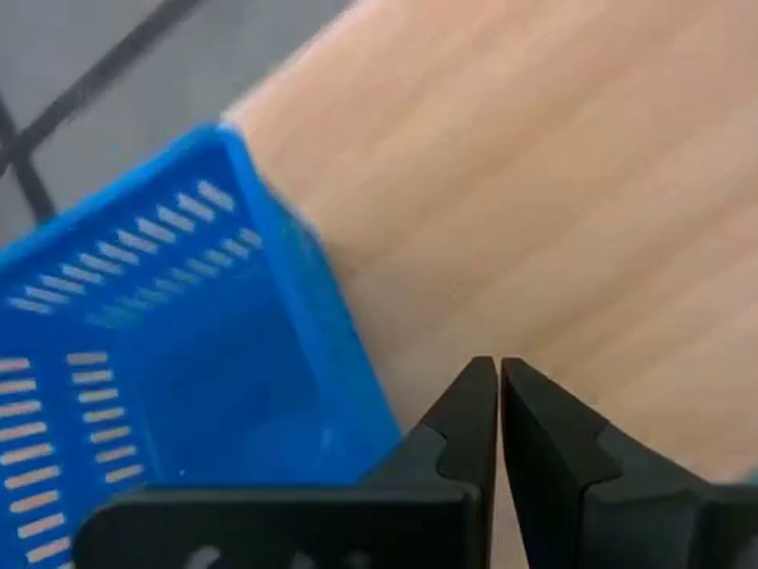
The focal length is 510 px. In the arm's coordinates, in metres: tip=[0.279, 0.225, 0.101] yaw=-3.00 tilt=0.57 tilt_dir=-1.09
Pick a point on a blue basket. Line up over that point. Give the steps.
Blue basket: pixel (133, 380)
Where the gripper would land: (521, 381)
Offset right in the image ≈ -0.149 m
Offset up in the image ≈ 0.000 m
Image right, in the arm's axes = (cos(yaw), sin(yaw)) = (cos(-3.00), sin(-3.00)) = (-0.990, -0.141)
Image up, in the arm's axes = (-sin(yaw), cos(yaw)) = (0.141, -0.990)
Move = offset right * image right + offset up * image up = -0.149 * (-0.990, -0.141) + 0.000 * (0.141, -0.990) = (0.148, 0.021) m
Target = tip + move = (0.279, 0.225) + (0.148, 0.021) = (0.427, 0.246) m
Distance to move = sqrt(0.148^2 + 0.021^2) = 0.149 m
Lined up already (within 0.02 m)? 0.149 >= 0.02, so no
